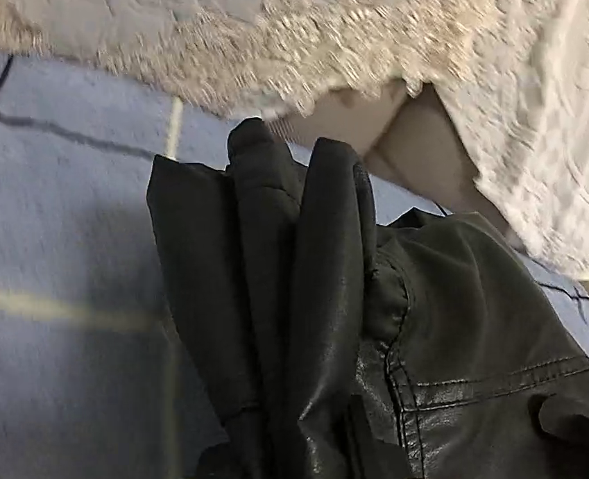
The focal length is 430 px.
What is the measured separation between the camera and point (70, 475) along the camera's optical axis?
14.1cm

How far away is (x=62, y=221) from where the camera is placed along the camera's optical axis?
0.756ft

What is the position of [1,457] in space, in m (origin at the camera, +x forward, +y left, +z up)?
(0.129, 0.124, -0.085)

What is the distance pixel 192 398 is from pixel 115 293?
7.2 centimetres

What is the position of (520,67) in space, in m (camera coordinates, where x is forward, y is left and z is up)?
(0.457, -0.282, 0.227)

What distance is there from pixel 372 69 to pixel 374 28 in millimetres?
42

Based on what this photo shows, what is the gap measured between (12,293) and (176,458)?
118mm

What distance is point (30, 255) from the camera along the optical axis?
20.4cm

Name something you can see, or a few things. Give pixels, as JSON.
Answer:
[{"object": "black leather jacket", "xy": [445, 321]}]

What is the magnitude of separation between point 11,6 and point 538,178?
2.133 ft

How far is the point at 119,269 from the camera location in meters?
0.230

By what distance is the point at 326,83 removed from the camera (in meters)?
0.392

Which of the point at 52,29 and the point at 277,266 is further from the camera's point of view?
the point at 52,29

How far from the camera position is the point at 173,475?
16.3 centimetres

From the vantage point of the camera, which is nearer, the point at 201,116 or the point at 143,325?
the point at 143,325

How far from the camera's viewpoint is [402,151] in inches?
20.49

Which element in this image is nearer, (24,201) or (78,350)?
(78,350)

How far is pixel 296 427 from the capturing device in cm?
8.9
